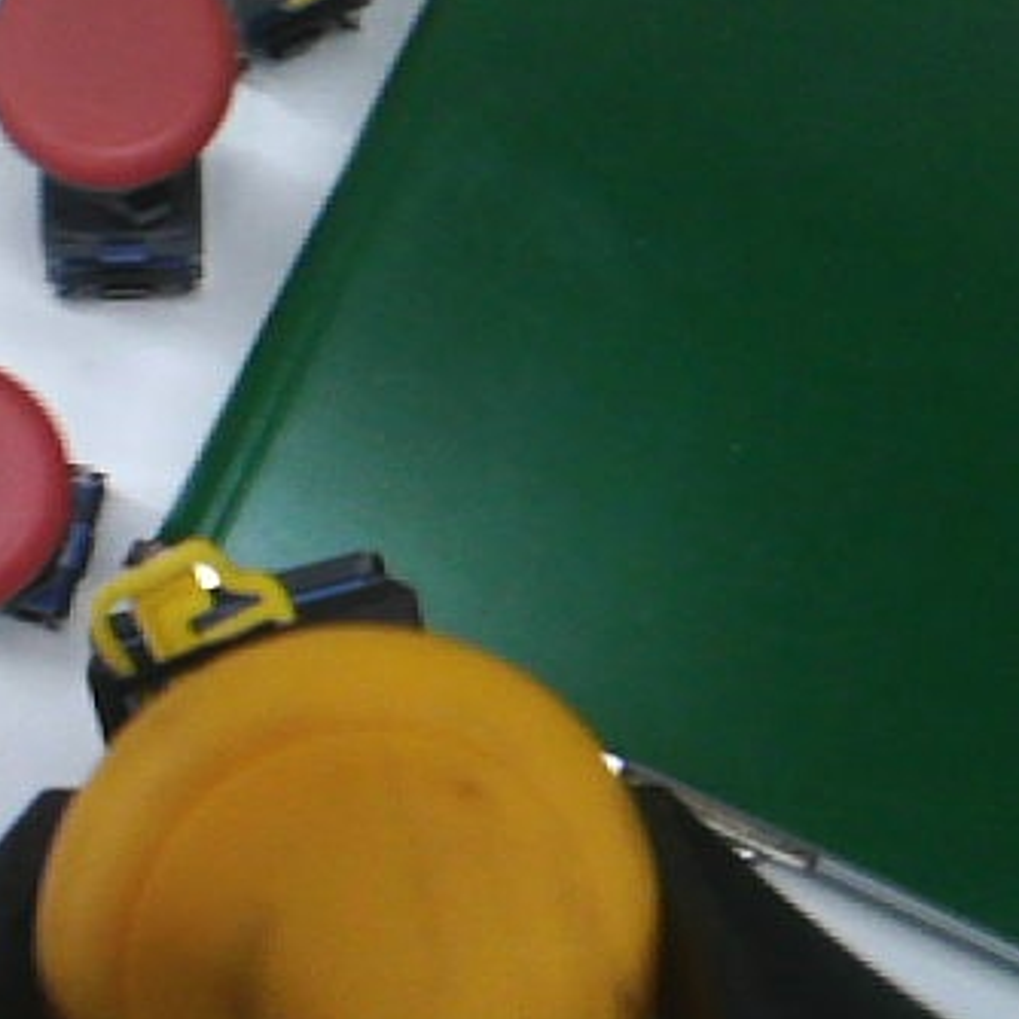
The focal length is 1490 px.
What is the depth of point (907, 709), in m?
0.229
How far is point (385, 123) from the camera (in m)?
0.234
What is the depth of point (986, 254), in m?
0.239
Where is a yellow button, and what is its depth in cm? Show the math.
Location: (343, 932)
Endpoints: (48, 860), (653, 978)
Size in pixels = √((653 - 48)² + (978 - 860)²) = 616 px
Real size ≈ 4.0 cm
Depth = focal length · real size / size in pixels = 1490 · 4.0 / 616 = 9.7 cm
